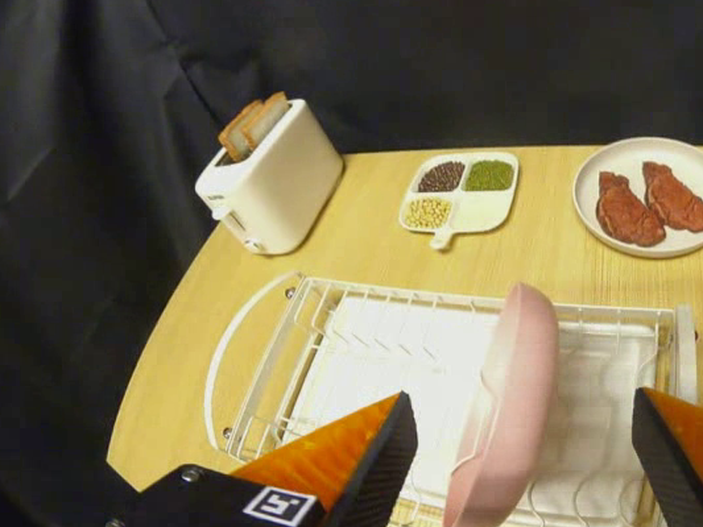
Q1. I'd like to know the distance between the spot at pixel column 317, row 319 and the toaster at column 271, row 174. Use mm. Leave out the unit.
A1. 217

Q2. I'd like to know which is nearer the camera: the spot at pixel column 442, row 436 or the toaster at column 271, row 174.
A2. spot at pixel column 442, row 436

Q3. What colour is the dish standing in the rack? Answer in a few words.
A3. Pale pink.

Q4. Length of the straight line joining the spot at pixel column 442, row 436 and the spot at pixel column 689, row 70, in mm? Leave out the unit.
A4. 588

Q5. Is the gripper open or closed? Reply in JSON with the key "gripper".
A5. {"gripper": "open"}

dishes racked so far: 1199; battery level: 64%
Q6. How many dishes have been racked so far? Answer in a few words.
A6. 1199 dishes

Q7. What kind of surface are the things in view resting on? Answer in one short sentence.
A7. They are on a light wood-coloured tabletop.

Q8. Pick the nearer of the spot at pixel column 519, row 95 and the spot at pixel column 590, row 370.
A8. spot at pixel column 590, row 370

